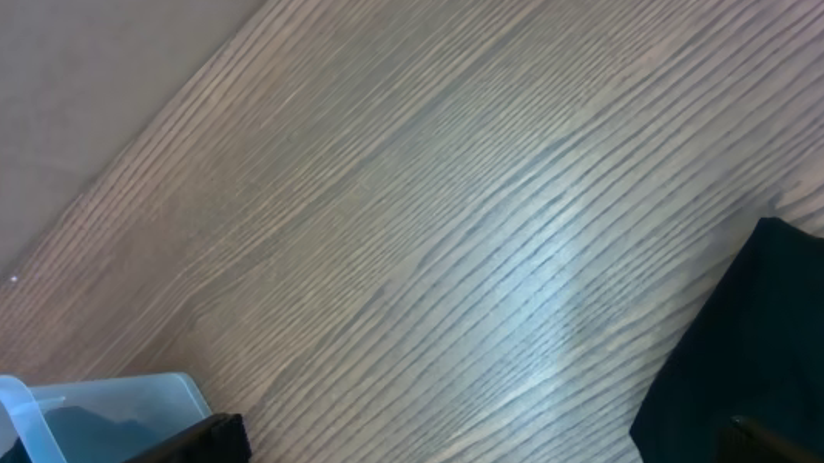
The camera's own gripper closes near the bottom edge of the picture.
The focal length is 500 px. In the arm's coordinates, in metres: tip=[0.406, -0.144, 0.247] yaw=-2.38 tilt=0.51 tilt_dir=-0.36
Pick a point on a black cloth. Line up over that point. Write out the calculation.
Black cloth: at (817, 352)
Where the gripper would land: (568, 318)
Offset right in the picture ~ 0.140 m
Offset up in the picture ~ -0.012 m
Picture right, in the arm's axes = (cos(yaw), sin(yaw)) = (cos(-2.38), sin(-2.38)) = (-0.724, -0.690)
Picture up, in the arm's axes = (-sin(yaw), cos(yaw)) = (0.690, -0.724)
Move = offset right * picture right + offset up * picture up = 0.140 * (-0.724, -0.690) + (-0.012) * (0.690, -0.724) = (-0.110, -0.088) m
Goal = tip + move = (0.406, -0.144) + (-0.110, -0.088) = (0.296, -0.232) m
Distance to move = sqrt((-0.110)**2 + (-0.088)**2) = 0.141 m
Lined up before the move (within 0.02 m)? 0.141 >= 0.02, so no
